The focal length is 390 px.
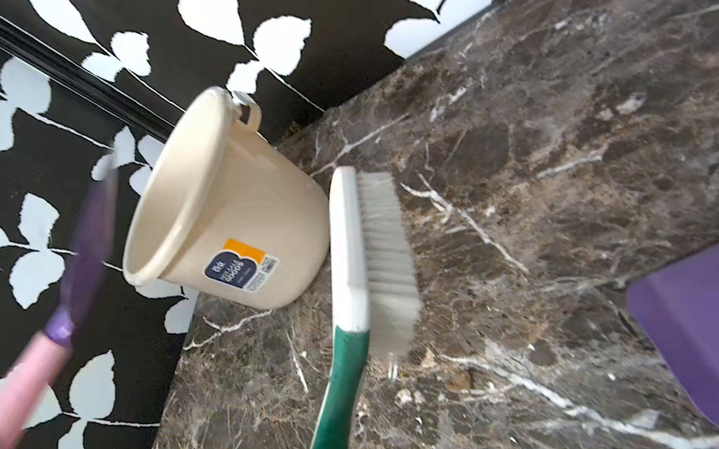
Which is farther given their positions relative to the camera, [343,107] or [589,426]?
[343,107]

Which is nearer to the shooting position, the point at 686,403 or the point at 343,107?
the point at 686,403

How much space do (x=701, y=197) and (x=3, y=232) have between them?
2.630 feet

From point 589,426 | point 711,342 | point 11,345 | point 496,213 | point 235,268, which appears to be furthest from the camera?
point 11,345

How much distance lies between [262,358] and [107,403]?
0.353 metres

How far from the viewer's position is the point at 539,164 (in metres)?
0.325

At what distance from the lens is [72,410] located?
0.555 meters

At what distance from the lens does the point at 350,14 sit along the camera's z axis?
20.14 inches

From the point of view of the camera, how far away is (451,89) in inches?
16.94

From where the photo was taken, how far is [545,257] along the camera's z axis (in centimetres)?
29.0

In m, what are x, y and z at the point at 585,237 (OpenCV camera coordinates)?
(0.148, 0.010, 0.279)

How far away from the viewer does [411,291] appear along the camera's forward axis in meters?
0.125

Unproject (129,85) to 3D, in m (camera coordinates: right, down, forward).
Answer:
(-0.411, -0.231, 0.666)

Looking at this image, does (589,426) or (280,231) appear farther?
(280,231)

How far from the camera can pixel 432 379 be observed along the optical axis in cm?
30.6

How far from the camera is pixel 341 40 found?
54.4 centimetres

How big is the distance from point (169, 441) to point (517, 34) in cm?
67.0

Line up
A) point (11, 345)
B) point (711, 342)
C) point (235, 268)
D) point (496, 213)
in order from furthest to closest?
1. point (11, 345)
2. point (235, 268)
3. point (496, 213)
4. point (711, 342)

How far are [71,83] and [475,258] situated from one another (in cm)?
72.4

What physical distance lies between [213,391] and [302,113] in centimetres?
44.0

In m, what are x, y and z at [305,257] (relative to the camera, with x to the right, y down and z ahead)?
(-0.062, 0.035, 0.426)

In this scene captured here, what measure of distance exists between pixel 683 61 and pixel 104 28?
683 mm

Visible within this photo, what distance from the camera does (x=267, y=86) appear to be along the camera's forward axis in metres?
0.629
